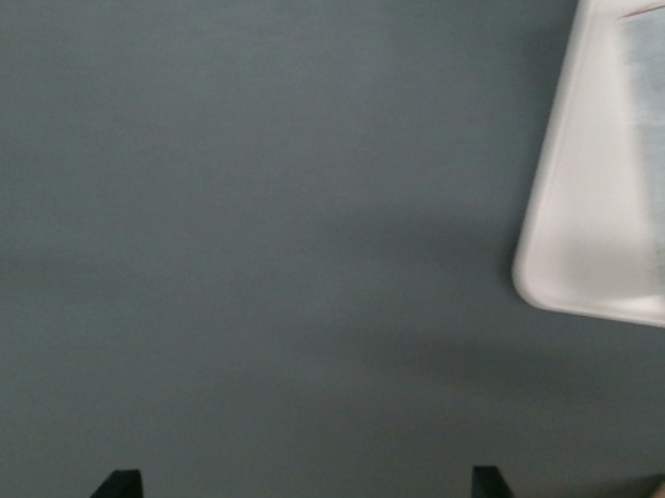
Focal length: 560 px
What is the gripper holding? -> The gripper isn't holding anything.
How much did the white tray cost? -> The photo can't show what the white tray cost.
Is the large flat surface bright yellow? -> No, it's grey.
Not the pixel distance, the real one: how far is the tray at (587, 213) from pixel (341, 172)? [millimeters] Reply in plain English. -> About 192 millimetres.
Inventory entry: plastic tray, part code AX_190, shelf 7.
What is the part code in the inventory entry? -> AX_190
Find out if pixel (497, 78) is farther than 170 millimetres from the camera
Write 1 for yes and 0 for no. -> 1
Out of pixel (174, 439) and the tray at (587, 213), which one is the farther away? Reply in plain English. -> Pixel (174, 439) is more distant.
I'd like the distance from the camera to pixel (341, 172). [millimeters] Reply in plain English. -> 440 millimetres.
